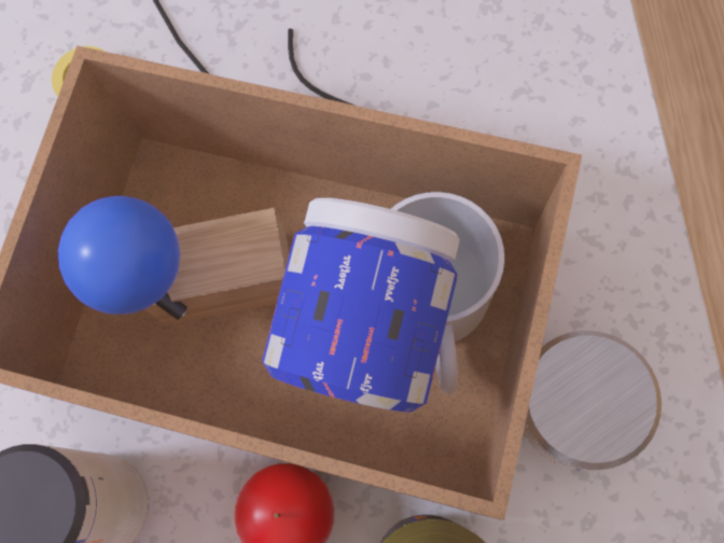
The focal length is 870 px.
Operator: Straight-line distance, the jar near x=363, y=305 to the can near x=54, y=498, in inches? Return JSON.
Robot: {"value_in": 7.5}
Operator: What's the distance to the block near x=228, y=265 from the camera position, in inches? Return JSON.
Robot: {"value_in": 21.0}
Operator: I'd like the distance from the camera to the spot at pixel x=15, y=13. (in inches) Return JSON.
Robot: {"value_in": 25.7}
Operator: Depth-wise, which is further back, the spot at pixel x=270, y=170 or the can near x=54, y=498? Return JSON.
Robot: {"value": "spot at pixel x=270, y=170"}
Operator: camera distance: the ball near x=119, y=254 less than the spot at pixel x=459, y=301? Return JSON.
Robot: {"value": true}
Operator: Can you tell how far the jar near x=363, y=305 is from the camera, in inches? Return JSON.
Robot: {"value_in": 16.2}
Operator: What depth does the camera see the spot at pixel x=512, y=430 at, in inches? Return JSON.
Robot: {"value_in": 17.4}
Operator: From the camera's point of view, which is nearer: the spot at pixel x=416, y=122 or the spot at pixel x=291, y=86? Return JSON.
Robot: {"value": "spot at pixel x=416, y=122"}
